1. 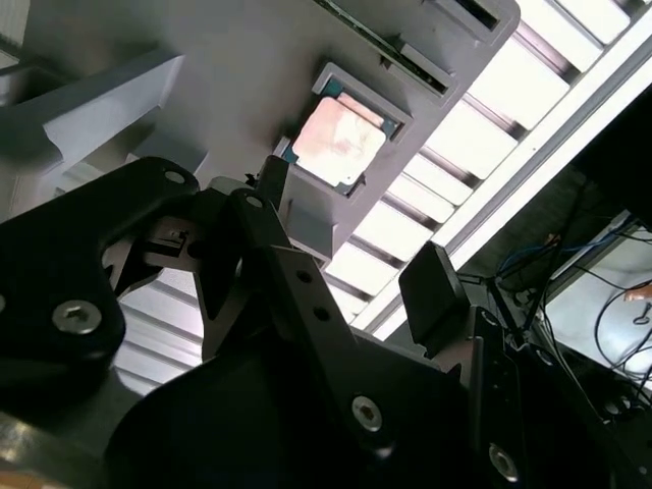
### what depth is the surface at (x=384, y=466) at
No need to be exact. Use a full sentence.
The surface at (x=384, y=466) is at a depth of 6 cm.

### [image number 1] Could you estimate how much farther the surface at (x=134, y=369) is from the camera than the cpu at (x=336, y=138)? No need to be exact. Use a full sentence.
The difference in camera distance, the surface at (x=134, y=369) minus the cpu at (x=336, y=138), is 15 cm.

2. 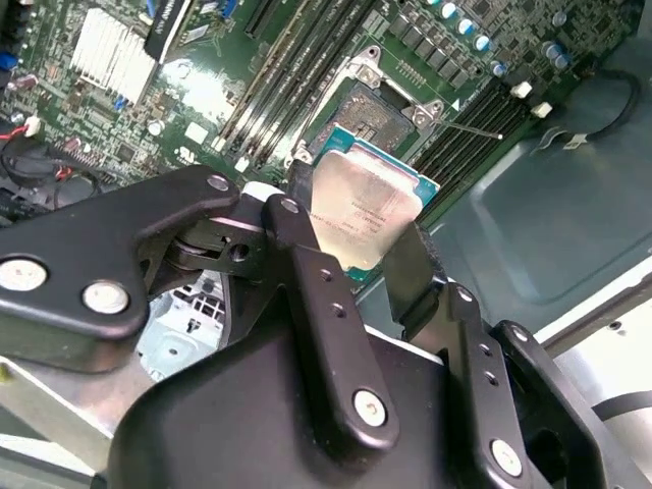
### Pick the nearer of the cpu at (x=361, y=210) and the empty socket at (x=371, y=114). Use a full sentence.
Weighing the cpu at (x=361, y=210) against the empty socket at (x=371, y=114) for camera distance, the nearer is the cpu.

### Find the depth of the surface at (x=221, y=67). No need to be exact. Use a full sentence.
The range from the camera to the surface at (x=221, y=67) is 26 cm.

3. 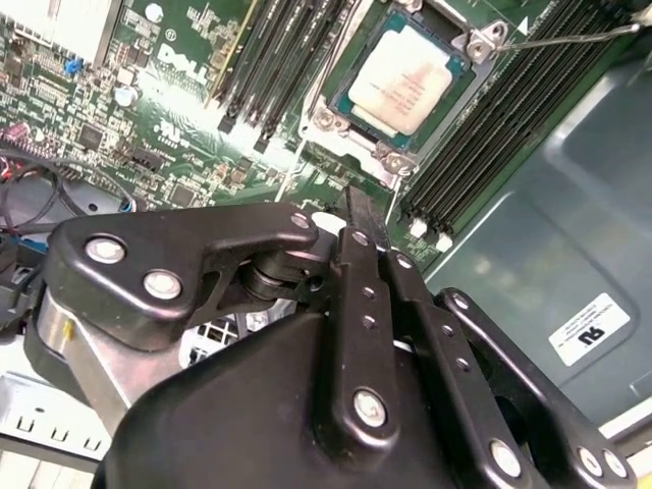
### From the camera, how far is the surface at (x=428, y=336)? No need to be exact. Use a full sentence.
Judging by eye, the surface at (x=428, y=336) is 9 cm from the camera.

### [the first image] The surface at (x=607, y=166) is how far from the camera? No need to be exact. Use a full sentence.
Along the camera's viewing axis, the surface at (x=607, y=166) is 103 cm out.

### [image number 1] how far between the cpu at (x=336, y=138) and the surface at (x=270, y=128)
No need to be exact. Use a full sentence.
The Euclidean distance from the cpu at (x=336, y=138) to the surface at (x=270, y=128) measures 4 cm.

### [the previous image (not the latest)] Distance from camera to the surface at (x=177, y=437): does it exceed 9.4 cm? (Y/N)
N.

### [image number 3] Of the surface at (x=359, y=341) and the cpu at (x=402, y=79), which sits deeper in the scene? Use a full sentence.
Between the surface at (x=359, y=341) and the cpu at (x=402, y=79), the greater distance from the camera belongs to the cpu at (x=402, y=79).

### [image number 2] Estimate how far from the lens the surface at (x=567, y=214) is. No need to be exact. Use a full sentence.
The camera is separated from the surface at (x=567, y=214) by 22 cm.

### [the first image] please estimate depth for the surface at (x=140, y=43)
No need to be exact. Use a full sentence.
The distance between the camera and the surface at (x=140, y=43) comes out to 22 cm.

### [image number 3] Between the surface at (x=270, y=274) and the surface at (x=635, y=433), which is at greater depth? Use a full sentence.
Between the surface at (x=270, y=274) and the surface at (x=635, y=433), the object deeper in the scene is the surface at (x=635, y=433).

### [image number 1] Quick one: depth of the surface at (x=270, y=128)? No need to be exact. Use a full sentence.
In camera coordinates, the surface at (x=270, y=128) has a depth of 24 cm.

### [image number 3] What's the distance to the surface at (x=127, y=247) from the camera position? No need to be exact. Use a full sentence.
The image puts the surface at (x=127, y=247) at a depth of 7 cm.

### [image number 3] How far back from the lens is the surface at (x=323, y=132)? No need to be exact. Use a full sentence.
Along the camera's viewing axis, the surface at (x=323, y=132) is 22 cm out.

